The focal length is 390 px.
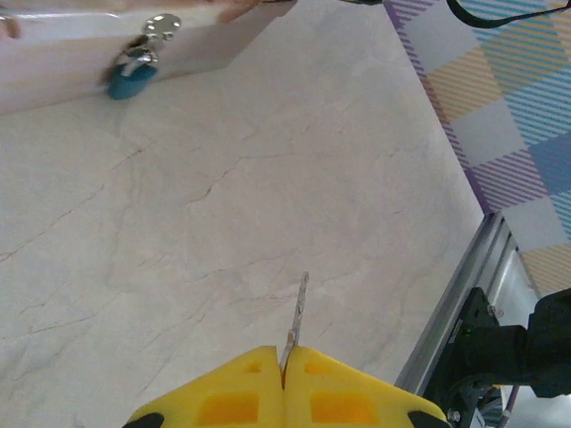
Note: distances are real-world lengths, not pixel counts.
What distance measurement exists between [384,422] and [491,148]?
2.224 feet

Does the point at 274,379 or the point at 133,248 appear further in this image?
the point at 133,248

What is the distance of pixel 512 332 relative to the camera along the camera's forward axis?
0.40 meters

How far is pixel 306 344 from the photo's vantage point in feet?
0.98

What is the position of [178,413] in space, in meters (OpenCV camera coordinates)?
(-0.018, 0.033, 0.063)

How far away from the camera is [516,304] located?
23.86 inches

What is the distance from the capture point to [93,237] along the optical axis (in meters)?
0.22

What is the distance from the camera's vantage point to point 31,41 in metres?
0.15

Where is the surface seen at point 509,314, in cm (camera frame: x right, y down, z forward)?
(33.2, 15.0, 57.5)

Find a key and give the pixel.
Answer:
(296, 311)

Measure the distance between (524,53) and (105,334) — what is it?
643 millimetres

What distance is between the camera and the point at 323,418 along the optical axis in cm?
7.1

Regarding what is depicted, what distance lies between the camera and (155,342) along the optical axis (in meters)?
0.22

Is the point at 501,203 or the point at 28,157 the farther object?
the point at 501,203

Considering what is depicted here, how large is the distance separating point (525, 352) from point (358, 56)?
37.4 centimetres

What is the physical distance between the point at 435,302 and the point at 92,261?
14.59 inches

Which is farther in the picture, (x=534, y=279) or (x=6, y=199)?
(x=534, y=279)

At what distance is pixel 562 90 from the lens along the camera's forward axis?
0.56 m
